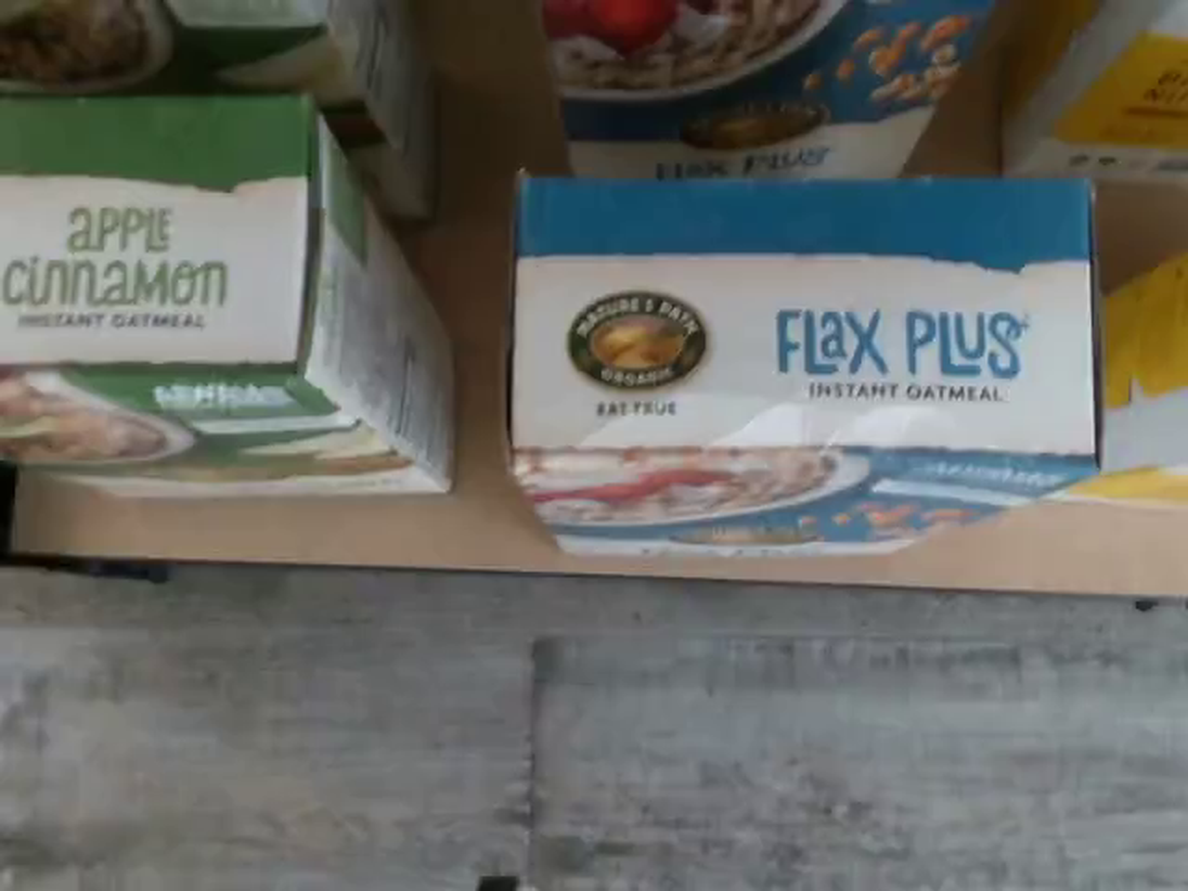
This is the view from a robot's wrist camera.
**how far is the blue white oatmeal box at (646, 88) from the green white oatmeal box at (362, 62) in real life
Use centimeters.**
8.5

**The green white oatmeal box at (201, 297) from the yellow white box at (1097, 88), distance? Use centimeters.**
29.6

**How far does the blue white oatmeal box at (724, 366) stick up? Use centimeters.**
20.8

